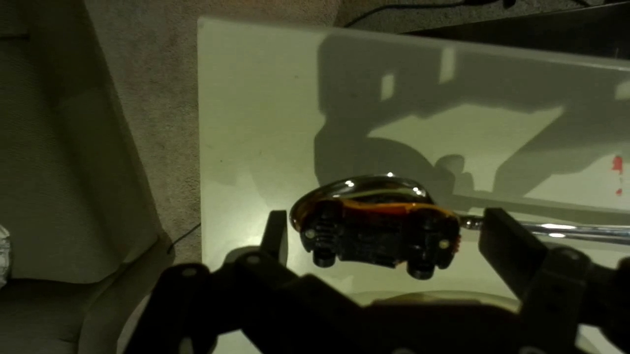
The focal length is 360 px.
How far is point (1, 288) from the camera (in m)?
1.279
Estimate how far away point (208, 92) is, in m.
0.172
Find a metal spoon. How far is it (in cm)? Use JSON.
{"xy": [566, 228], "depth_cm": 16.5}
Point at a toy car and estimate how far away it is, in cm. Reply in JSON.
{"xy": [374, 241], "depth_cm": 14.7}
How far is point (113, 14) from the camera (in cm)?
131.0
